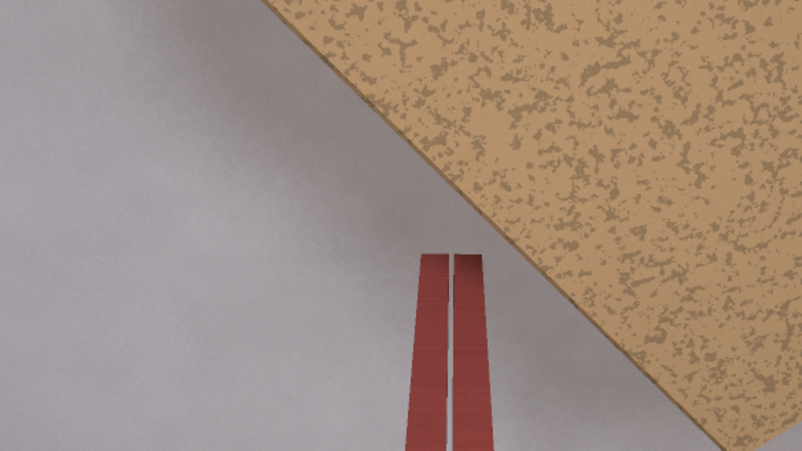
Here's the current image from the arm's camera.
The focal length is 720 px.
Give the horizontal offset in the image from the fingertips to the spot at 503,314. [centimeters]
1.4 cm right

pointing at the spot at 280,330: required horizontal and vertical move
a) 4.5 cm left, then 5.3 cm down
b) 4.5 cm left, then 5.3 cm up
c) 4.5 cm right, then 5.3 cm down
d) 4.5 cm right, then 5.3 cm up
a

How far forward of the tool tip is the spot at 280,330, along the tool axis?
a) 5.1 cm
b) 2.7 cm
a

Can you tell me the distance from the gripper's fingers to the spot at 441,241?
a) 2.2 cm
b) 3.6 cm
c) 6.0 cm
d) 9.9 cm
c

